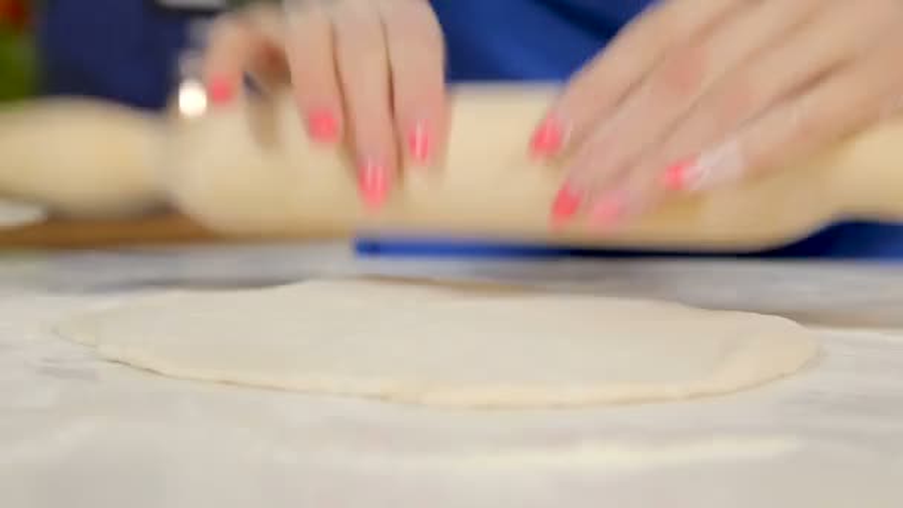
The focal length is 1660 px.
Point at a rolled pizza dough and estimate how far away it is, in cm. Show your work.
Pixel: (450, 345)
Endpoints: (64, 333), (813, 357)
Size in pixels = √((813 - 64)² + (357 - 333)²) = 749 px
Real size ≈ 23.0 cm
Depth = focal length × real size / size in pixels = 1660 × 23.0 / 749 = 51.0 cm
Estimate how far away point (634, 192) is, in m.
0.544
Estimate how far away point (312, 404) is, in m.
0.468
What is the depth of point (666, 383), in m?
0.470
